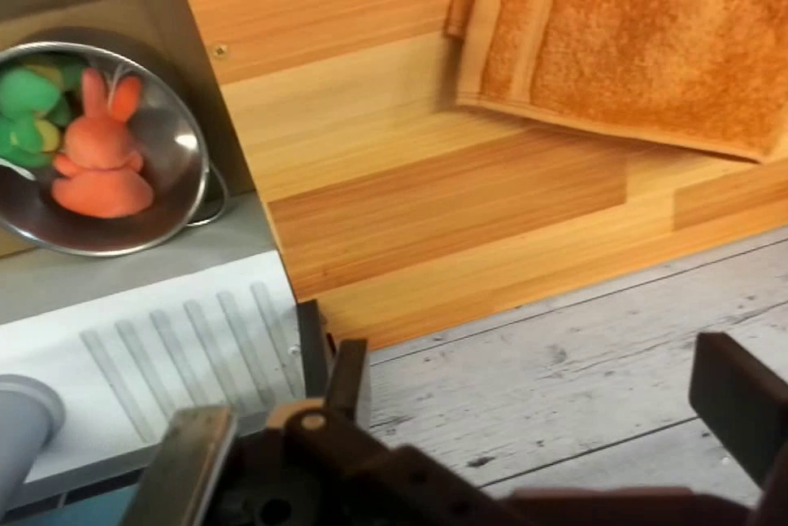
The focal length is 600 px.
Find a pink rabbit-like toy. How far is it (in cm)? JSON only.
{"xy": [102, 175], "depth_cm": 33.9}
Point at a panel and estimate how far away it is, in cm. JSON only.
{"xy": [566, 408], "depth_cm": 29.8}
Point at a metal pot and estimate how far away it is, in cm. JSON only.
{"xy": [171, 184], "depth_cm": 34.9}
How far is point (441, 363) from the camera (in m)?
0.342
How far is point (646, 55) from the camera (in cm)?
28.8
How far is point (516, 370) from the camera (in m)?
0.326
